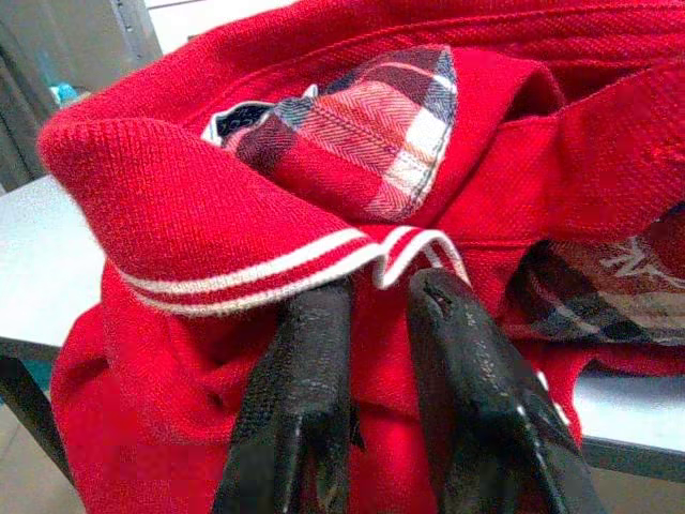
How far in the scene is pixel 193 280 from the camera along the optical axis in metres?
0.070

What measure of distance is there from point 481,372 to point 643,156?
0.051m

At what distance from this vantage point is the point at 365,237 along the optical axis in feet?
0.281

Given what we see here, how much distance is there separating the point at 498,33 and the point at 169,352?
116 millimetres

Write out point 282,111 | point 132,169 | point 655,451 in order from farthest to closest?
point 655,451 > point 282,111 > point 132,169

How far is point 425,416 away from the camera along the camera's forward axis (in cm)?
7.7

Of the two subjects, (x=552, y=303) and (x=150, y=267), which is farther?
(x=552, y=303)

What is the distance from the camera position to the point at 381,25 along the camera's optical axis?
0.380 ft

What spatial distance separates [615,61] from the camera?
100 mm

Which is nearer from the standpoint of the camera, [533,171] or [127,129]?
[127,129]

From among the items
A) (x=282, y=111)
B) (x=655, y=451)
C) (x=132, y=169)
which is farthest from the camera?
(x=655, y=451)

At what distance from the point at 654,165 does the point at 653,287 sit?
4.6cm

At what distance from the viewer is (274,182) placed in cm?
9.5

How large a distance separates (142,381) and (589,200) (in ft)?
0.363

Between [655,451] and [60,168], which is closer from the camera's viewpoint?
[60,168]

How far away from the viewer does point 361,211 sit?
0.101m

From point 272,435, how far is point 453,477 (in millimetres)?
28

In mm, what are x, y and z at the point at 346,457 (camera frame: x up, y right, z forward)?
(-31, 0, 67)

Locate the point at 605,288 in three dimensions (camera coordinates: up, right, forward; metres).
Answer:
(-0.008, 0.068, 0.114)

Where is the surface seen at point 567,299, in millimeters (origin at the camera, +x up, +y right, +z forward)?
(-12, 60, 119)

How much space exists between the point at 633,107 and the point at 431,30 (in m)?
0.057

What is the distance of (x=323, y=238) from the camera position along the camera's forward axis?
0.078m

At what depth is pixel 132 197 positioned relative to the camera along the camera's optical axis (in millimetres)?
69
